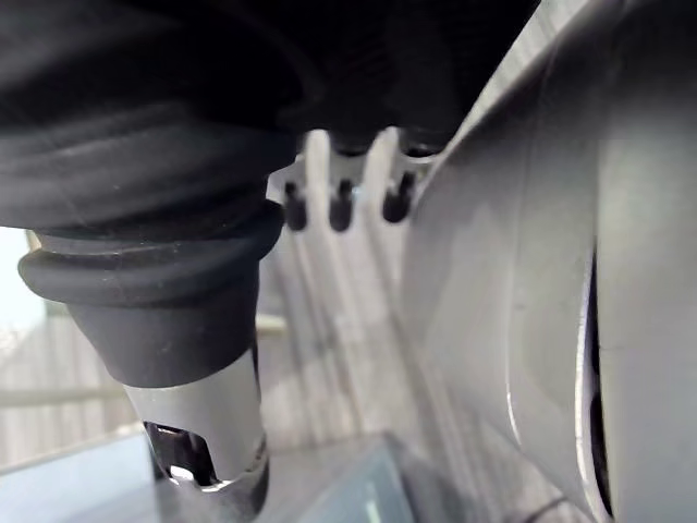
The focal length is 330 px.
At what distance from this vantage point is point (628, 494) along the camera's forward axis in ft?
0.22

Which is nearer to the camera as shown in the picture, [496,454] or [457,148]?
[457,148]

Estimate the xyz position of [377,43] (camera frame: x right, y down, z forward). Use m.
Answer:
(0.007, -0.043, 0.061)

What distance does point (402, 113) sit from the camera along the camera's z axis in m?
0.09

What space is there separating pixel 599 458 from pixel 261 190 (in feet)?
0.33

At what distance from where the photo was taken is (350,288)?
2.001 feet

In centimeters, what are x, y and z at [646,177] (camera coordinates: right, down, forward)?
(5.9, -1.9, 6.3)

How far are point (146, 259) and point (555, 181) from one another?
0.09 metres

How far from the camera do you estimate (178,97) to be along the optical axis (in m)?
0.04

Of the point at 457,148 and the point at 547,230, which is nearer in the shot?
the point at 547,230

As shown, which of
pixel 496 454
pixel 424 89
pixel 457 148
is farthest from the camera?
pixel 496 454

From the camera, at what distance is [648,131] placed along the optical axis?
0.06 metres

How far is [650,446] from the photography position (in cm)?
6.3

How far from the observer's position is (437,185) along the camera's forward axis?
0.371 feet

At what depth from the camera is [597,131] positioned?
0.229 feet

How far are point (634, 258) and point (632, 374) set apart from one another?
2.4cm

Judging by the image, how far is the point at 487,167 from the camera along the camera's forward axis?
0.288 feet

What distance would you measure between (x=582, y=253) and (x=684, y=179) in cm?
2.1

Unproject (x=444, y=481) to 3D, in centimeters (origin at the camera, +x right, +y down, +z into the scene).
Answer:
(16.3, 31.7, 50.6)

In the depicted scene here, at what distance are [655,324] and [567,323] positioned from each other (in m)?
0.02

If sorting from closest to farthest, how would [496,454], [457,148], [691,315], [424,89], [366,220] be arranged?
1. [691,315]
2. [424,89]
3. [457,148]
4. [496,454]
5. [366,220]

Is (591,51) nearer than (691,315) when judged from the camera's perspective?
No
